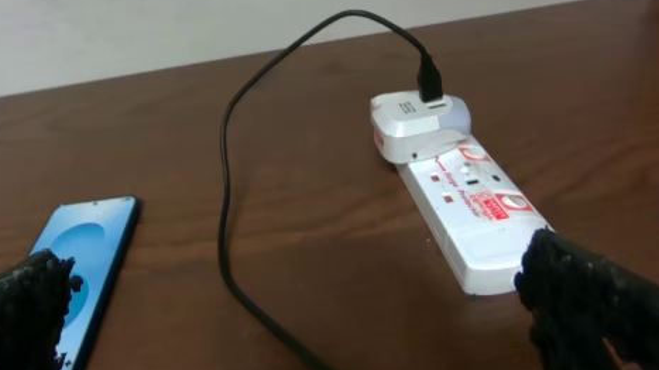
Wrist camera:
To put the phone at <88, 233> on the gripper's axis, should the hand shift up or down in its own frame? Down
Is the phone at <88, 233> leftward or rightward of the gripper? Left
